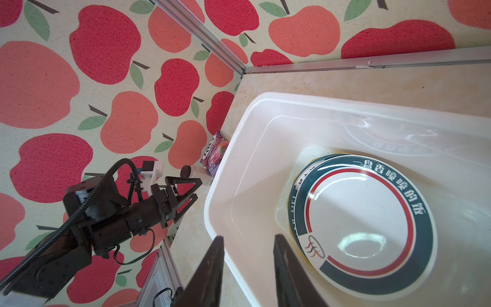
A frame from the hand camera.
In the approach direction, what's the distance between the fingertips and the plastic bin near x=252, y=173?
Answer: 8.5 inches
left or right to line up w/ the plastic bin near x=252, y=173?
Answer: right
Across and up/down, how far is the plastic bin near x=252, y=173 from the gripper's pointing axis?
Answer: right by 0.4 inches, down by 3.9 inches
